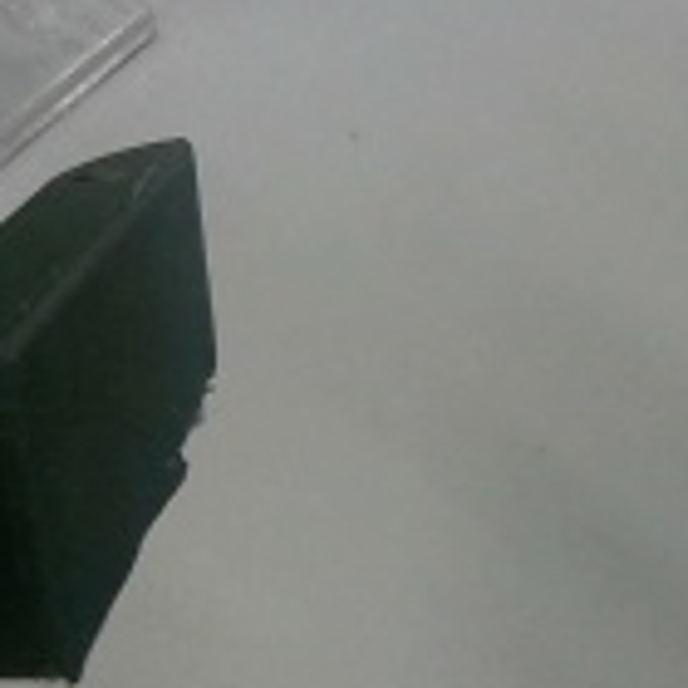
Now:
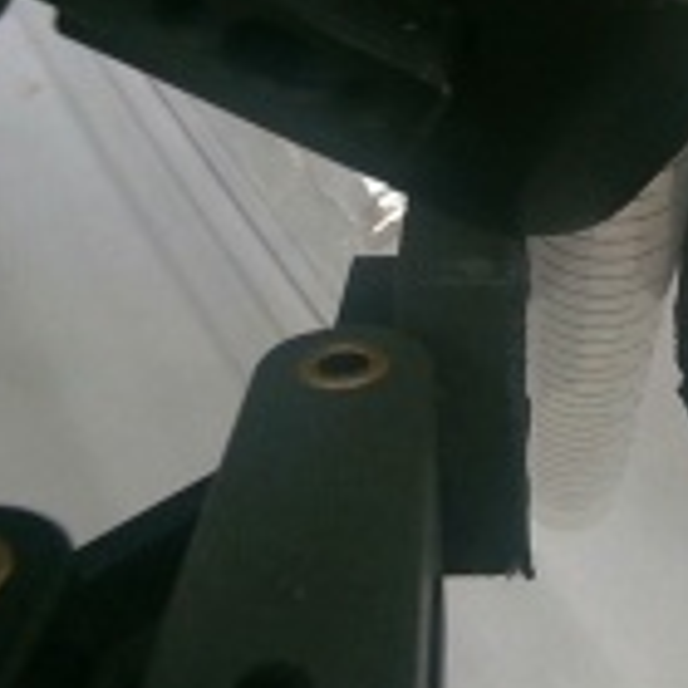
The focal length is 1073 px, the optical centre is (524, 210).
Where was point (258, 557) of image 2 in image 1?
on the gripper
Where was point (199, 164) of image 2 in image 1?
out of view
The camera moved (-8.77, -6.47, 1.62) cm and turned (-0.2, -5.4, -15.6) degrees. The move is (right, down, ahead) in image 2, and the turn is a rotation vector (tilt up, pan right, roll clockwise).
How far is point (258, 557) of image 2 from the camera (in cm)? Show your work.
In image 1: it moves with the camera, so can't triangulate
Depth ≈ 5.6 cm
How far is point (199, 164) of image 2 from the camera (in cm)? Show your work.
In image 1: out of view, so can't triangulate
Depth ≈ 24.2 cm
